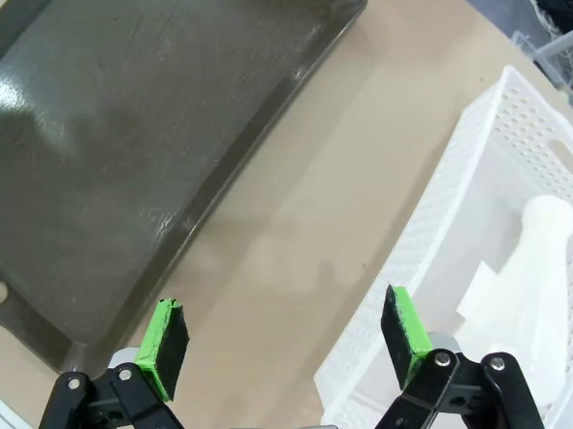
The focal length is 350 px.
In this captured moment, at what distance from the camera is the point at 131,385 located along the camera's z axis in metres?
0.082

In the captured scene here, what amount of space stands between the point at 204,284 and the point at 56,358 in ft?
0.430

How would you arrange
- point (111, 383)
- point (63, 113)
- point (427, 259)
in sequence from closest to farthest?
1. point (111, 383)
2. point (427, 259)
3. point (63, 113)

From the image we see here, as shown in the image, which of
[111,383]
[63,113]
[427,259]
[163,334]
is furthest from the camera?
[63,113]

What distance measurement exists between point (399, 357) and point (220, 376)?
168mm

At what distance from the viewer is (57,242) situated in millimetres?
221

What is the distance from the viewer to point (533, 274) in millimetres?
238

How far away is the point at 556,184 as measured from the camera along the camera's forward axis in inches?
11.08

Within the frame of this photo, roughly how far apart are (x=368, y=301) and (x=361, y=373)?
2.88 inches

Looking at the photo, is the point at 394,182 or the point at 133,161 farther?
the point at 394,182

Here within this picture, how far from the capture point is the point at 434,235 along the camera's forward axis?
20.0 centimetres

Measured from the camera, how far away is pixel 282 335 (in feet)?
0.800

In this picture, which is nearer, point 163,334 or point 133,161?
point 163,334

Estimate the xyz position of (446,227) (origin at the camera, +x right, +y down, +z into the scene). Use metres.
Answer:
(0.096, 0.007, 0.197)

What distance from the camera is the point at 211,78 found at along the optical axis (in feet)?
0.820

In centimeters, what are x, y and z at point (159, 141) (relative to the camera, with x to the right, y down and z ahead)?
(-9.1, -5.3, 24.0)

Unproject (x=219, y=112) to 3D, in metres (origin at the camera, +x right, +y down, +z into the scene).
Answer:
(-0.049, -0.075, 0.249)

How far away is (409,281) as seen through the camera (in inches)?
7.53

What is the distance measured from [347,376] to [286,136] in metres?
0.173

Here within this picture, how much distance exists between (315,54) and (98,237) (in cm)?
21.8

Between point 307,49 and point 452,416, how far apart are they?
1.132ft

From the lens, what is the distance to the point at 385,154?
0.271 meters

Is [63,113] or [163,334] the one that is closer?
[163,334]
